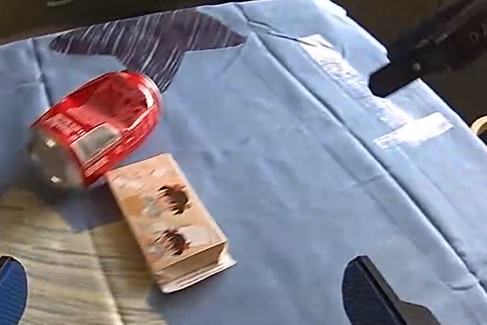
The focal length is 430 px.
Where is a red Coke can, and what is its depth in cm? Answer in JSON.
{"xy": [101, 124], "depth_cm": 32.5}
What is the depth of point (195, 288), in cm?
28.4
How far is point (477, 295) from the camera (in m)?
0.27
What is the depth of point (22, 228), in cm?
31.3
